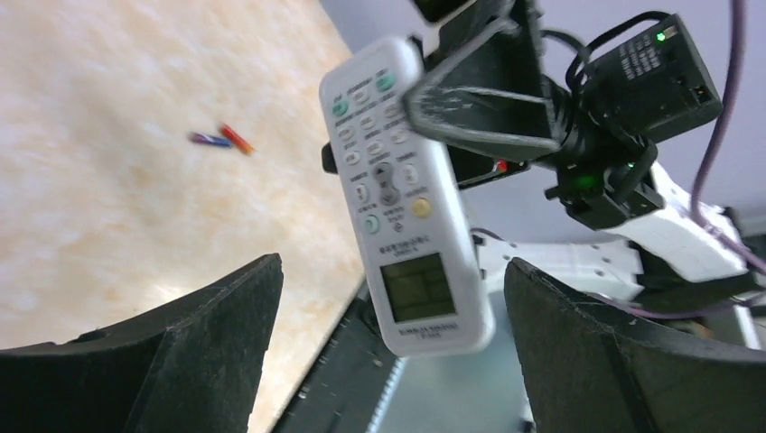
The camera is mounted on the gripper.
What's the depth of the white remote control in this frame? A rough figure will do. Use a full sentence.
The camera sees the white remote control at a depth of 158 mm.
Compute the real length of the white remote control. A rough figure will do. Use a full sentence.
Measured along its longest side, the white remote control is about 132 mm.
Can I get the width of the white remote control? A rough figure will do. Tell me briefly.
The white remote control is approximately 48 mm in width.
